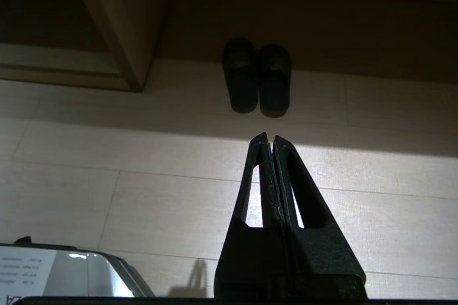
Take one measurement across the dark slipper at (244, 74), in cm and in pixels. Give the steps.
Real size ≈ 9.2 cm
Opposite edges: (225, 76), (256, 74)
Size in the image = √((256 − 225)² + (76 − 74)²) = 31 px
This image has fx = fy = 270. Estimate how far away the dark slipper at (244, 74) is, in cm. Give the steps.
Depth = focal length × real size / size in the image = 270 × 9.2 / 31 = 80.1 cm
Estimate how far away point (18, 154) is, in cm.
70.7
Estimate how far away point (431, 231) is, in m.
0.670
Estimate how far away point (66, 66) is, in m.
0.735
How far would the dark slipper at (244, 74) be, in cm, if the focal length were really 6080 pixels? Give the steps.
Depth = focal length × real size / size in the image = 6080 × 9.2 / 31 = 1804.4 cm
